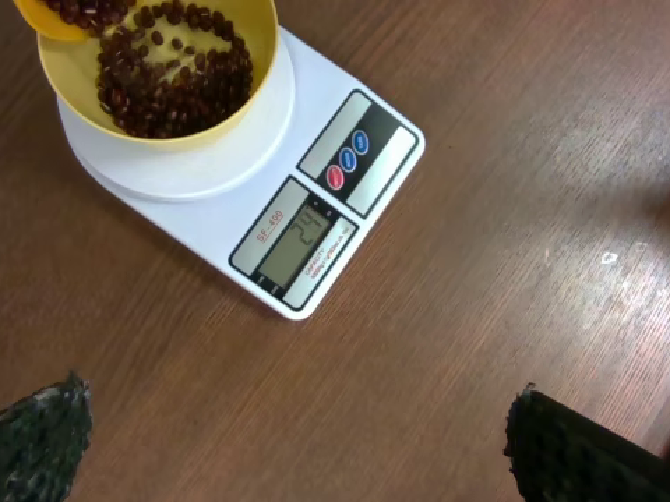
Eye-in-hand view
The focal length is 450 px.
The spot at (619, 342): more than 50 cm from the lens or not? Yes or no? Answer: No.
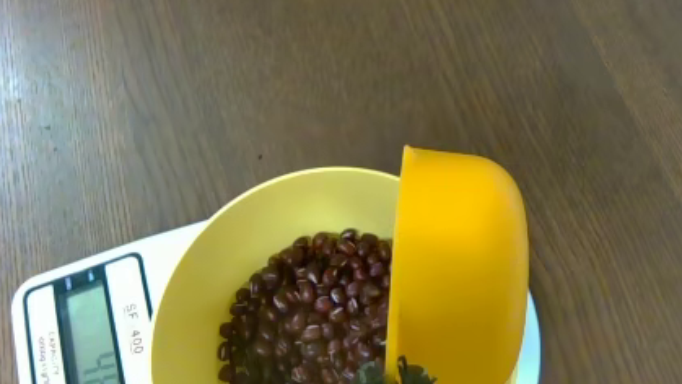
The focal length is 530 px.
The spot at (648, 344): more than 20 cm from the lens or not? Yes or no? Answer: Yes.
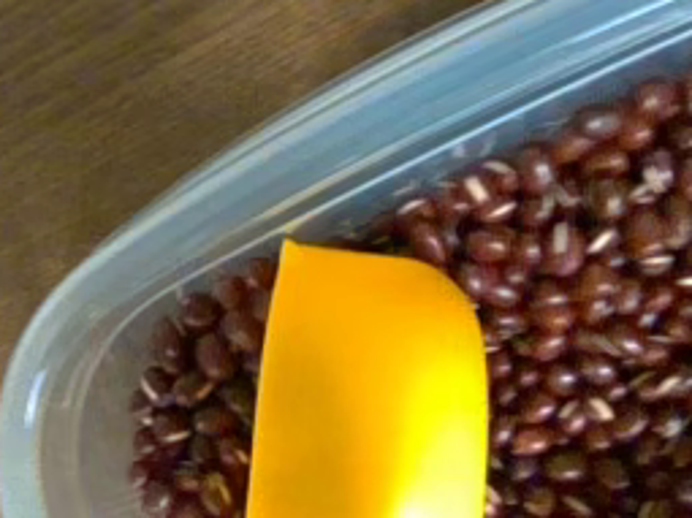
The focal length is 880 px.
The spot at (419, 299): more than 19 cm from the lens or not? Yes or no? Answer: No.
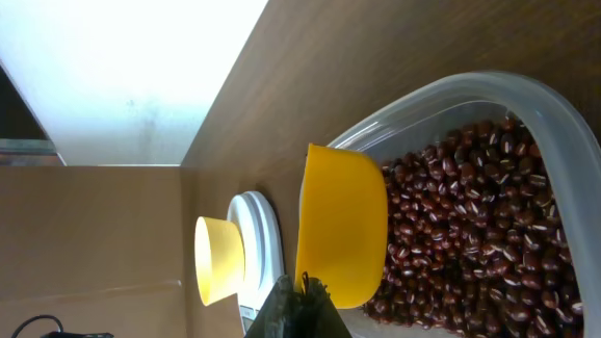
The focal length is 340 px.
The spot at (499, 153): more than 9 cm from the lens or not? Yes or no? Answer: Yes.
